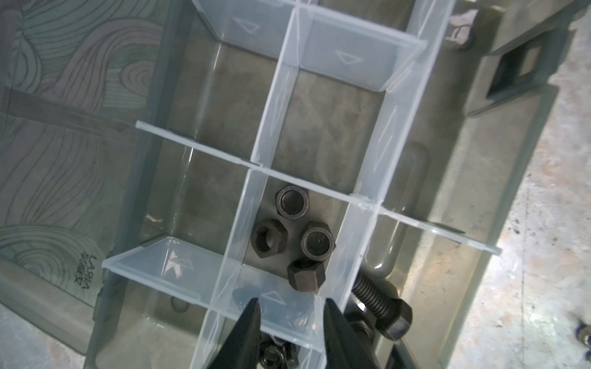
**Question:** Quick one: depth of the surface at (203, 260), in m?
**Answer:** Maybe 0.144 m.

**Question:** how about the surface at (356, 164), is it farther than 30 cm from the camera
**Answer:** No.

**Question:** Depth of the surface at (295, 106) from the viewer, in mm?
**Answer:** Its depth is about 150 mm.

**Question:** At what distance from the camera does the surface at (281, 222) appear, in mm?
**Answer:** I'd estimate 157 mm.

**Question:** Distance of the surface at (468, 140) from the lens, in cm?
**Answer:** About 14.5 cm from the camera.

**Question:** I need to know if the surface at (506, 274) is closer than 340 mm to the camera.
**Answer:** Yes.

